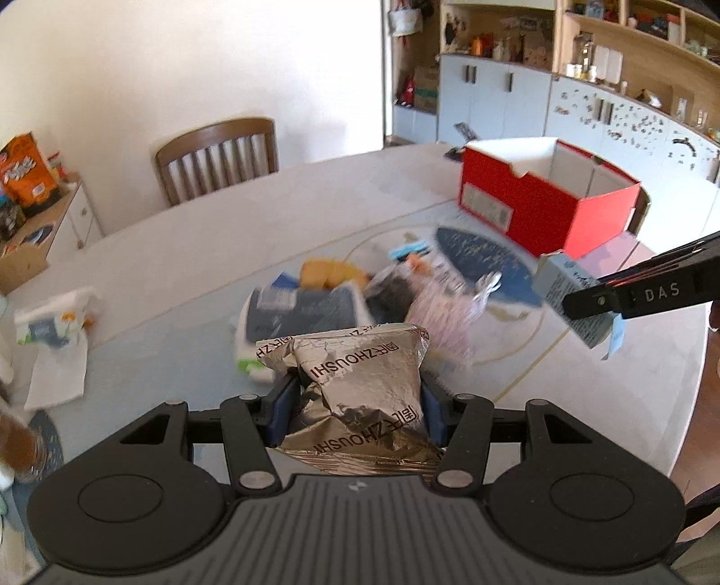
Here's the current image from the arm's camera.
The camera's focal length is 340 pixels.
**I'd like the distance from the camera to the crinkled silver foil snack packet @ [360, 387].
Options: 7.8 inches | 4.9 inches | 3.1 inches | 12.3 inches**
4.9 inches

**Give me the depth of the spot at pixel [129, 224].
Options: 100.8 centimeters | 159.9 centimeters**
100.8 centimeters

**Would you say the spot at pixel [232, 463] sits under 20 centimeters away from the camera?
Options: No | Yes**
Yes

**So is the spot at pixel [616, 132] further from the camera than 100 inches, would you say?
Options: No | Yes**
No

